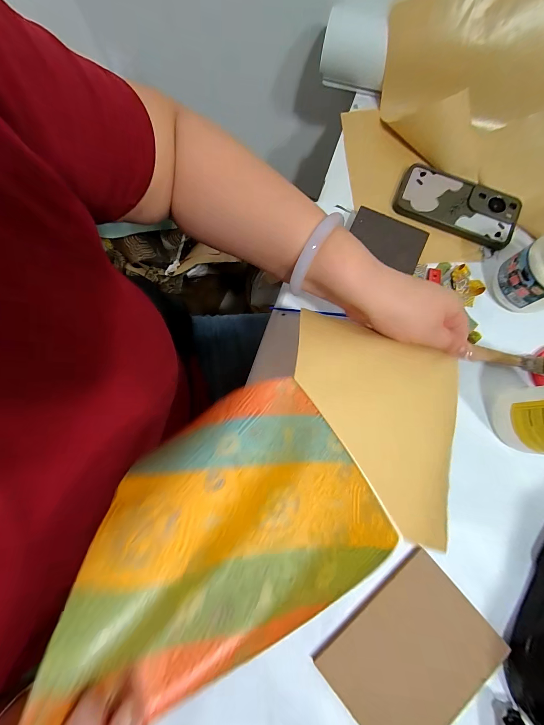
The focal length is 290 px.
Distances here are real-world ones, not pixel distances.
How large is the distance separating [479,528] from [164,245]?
84.1 centimetres

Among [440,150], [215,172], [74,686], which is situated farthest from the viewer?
[440,150]

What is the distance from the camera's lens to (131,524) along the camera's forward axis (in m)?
0.136

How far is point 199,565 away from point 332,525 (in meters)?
0.082

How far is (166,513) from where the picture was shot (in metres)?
0.142

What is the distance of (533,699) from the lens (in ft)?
0.945

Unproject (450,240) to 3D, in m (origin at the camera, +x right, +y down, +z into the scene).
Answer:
(0.243, -0.166, 0.395)

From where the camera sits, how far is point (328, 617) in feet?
1.023

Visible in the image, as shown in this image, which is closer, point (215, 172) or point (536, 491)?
point (215, 172)

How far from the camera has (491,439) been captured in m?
0.353

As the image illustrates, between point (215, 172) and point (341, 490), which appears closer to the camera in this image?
point (341, 490)

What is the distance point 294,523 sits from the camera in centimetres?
17.3

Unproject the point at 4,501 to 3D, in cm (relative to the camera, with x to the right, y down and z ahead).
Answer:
(-13.9, 7.2, 15.1)

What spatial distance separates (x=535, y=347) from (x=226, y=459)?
1.419 feet

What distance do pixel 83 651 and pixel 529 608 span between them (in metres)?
0.423

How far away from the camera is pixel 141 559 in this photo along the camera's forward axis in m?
0.129

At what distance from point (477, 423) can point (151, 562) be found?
1.252 feet

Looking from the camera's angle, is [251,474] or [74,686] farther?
[251,474]

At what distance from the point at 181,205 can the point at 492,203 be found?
41.6 centimetres

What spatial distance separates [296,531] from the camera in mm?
171

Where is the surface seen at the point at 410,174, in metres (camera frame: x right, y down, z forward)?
(0.197, -0.268, 0.413)

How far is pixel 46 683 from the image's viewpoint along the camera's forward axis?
10.2 cm

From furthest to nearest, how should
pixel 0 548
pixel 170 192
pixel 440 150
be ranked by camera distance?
pixel 440 150, pixel 170 192, pixel 0 548
